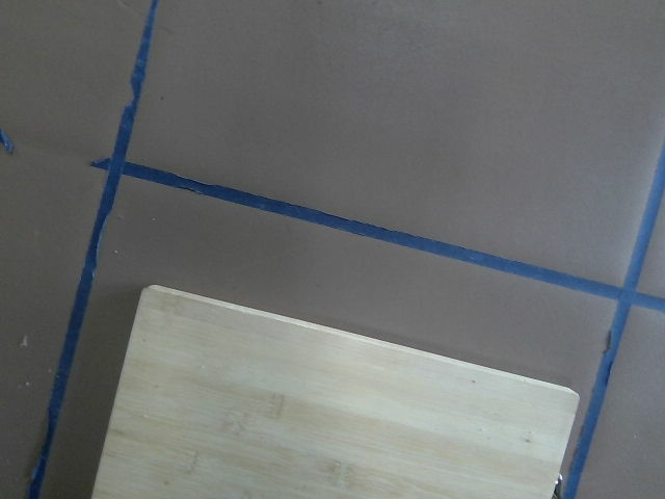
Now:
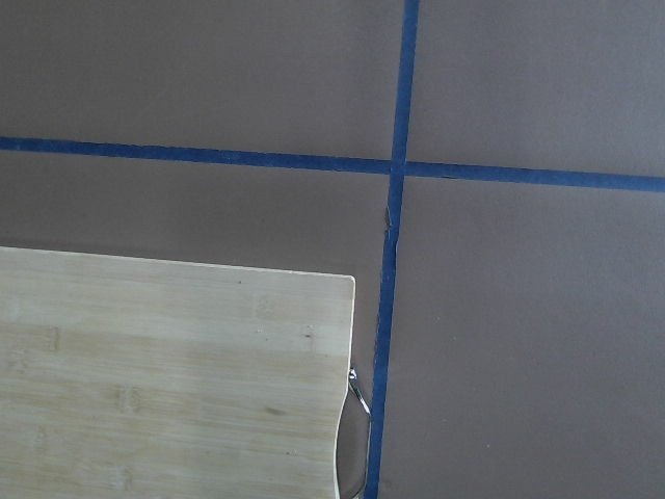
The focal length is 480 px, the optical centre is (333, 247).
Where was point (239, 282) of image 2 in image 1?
[471, 380]
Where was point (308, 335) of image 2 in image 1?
[527, 440]
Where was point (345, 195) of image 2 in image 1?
[575, 313]
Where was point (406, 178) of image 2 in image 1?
[633, 307]
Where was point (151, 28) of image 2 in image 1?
[420, 117]
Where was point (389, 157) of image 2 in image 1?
[621, 285]
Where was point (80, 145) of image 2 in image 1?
[328, 216]
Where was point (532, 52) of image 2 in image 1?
out of view
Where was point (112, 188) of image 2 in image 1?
[353, 265]
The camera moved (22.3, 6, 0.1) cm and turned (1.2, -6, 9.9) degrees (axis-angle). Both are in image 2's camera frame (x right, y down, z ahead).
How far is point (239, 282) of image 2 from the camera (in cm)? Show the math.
Match in image 1: (471, 380)
Lens distortion: small
Without the rotation = (471, 380) rotated by (-1.2, 6, -9.9) degrees = (551, 365)
Disparity in x = 551 - 239 = 312 px
Pixels from centre = 551 - 333 = 218 px
Depth = (focal length * move right - pixels from centre * move ahead) / disparity = (480 * 22.3 - 218 * 0.1) / 312 = (10704 - 21.8) / 312 = 10682.2 / 312 = 34.2 cm
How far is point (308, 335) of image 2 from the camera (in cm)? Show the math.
Match in image 1: (527, 440)
Lens distortion: small
Without the rotation = (527, 440) rotated by (-1.2, 6, -9.9) degrees = (624, 419)
Disparity in x = 624 - 308 = 316 px
Pixels from centre = 624 - 333 = 291 px
Depth = (focal length * move right - pixels from centre * move ahead) / disparity = (480 * 22.3 - 291 * 0.1) / 316 = (10704 - 29.1) / 316 = 10674.9 / 316 = 33.8 cm
